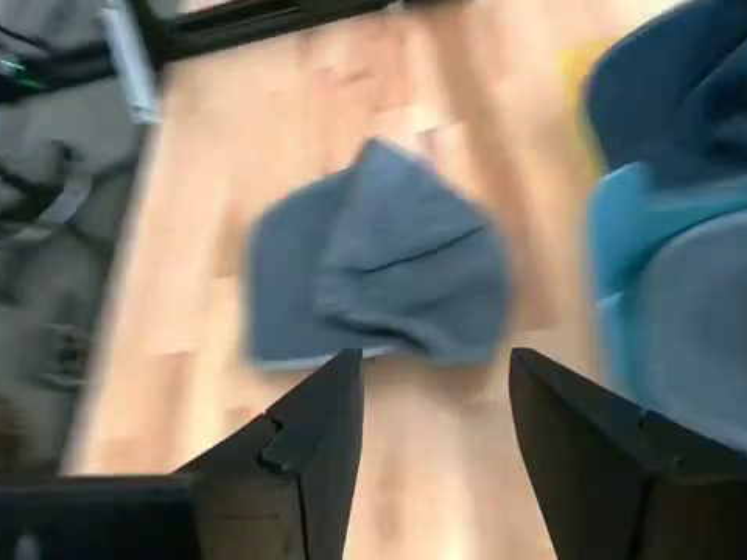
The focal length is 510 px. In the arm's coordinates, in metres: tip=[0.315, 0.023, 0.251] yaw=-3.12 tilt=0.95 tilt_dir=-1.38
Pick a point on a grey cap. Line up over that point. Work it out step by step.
Grey cap: pixel (375, 276)
Going straight down, the gripper lands at: (508, 520)
Error right in the image ≈ -0.087 m
Error up in the image ≈ 0.188 m
Image right, in the arm's axes = (cos(yaw), sin(yaw)) = (cos(-3.12), sin(-3.12)) = (-1.000, -0.022)
Image up, in the arm's axes = (-sin(yaw), cos(yaw)) = (0.022, -1.000)
Move = error right · image right + error up · image up = -0.087 · (-1.000, -0.022) + 0.188 · (0.022, -1.000) = (0.091, -0.186) m
Goal = tip + move = (0.315, 0.023) + (0.091, -0.186) = (0.406, -0.163) m
Distance to move = √(0.091² + (-0.186)²) = 0.207 m
Lined up to begin with (within 0.02 m)? 0.207 ≥ 0.02, so no
